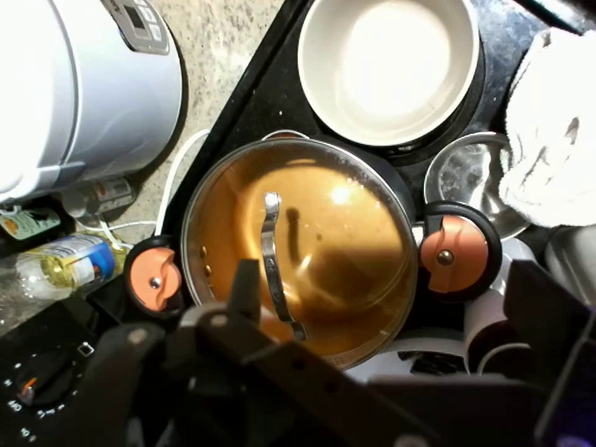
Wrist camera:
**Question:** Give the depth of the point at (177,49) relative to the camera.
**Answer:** 0.600 metres

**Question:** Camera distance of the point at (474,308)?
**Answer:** 0.372 metres

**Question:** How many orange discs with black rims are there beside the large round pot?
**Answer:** Two

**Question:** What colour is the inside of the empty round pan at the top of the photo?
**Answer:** Cream or off-white

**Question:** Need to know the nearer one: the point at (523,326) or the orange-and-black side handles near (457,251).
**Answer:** The point at (523,326)

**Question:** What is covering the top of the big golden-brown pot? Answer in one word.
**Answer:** Lid

